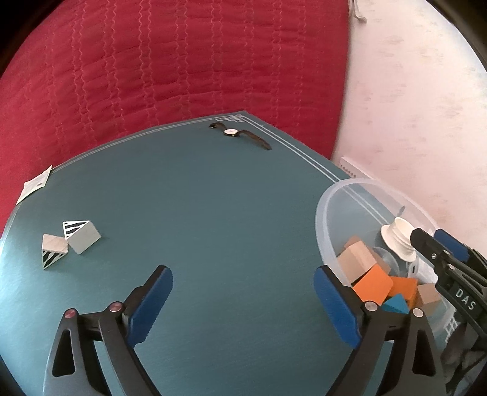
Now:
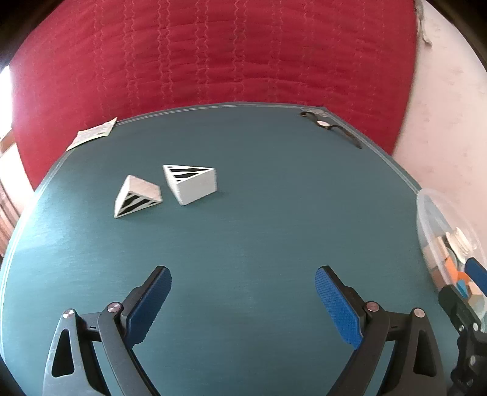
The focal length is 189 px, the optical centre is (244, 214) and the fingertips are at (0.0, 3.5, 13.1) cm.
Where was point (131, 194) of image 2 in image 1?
[44, 251]
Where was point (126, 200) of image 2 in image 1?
[44, 256]
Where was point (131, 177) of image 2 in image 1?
[46, 235]
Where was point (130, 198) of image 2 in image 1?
[46, 254]
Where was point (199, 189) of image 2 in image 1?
[85, 239]
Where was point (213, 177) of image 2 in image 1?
[92, 227]
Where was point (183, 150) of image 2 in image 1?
[89, 196]
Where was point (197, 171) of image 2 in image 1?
[79, 225]
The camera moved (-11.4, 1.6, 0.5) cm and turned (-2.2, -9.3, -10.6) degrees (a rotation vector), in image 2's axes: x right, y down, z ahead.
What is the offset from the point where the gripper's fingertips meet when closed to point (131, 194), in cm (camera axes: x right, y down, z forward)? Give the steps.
Same point in image 1: (44, 251)
Lens distortion: too large to triangulate
Depth: about 16.0 cm
Right of the camera: about -11.2 cm
Down from the camera: about -2.0 cm
From the fingertips = (right, down, depth) - fingertips = (-11.2, -2.0, 16.0) - (0.0, 3.5, 13.1) = (-11.2, -5.5, 2.9) cm
Is that point where the fingertips would close? no
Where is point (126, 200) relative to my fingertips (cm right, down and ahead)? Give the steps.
Same point in image 1: (44, 256)
Lens distortion: too large to triangulate
Depth: about 16.2 cm
Right of the camera: about -11.9 cm
Down from the camera: about -1.4 cm
From the fingertips = (right, down, depth) - fingertips = (-11.9, -1.4, 16.2) - (0.0, 3.5, 13.1) = (-11.9, -4.9, 3.1) cm
Is that point where the fingertips would close? no
